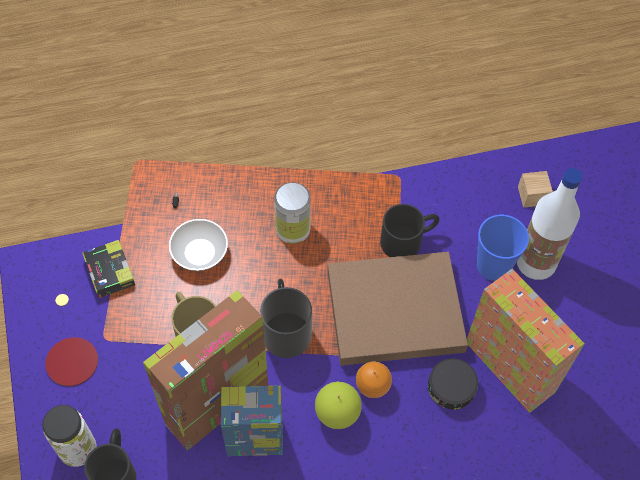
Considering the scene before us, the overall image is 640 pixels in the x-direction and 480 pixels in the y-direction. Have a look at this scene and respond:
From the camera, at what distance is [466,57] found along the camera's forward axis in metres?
2.968

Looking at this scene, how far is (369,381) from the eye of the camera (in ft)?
5.758

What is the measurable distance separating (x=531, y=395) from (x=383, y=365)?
0.842ft

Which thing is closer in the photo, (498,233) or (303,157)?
(498,233)

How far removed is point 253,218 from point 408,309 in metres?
0.357

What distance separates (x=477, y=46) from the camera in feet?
9.804

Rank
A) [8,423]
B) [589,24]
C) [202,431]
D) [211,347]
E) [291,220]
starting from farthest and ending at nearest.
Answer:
[589,24]
[8,423]
[291,220]
[202,431]
[211,347]

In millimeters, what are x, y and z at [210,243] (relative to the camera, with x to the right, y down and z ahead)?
(-208, 7, 1940)

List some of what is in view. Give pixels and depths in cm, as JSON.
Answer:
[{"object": "bottle", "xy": [551, 228], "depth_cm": 175.5}, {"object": "box", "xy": [207, 367], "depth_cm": 154.3}]

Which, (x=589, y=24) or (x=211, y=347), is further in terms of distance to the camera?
(x=589, y=24)

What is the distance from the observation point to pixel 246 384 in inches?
67.84

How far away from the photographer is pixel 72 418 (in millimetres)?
1629

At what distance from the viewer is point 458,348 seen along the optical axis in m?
1.820

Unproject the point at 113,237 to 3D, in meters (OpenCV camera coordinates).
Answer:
(-0.394, -0.005, 1.948)

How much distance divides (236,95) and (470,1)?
0.776m

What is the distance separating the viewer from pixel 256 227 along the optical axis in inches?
77.27

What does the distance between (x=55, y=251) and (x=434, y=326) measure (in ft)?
2.377

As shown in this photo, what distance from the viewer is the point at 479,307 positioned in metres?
1.717
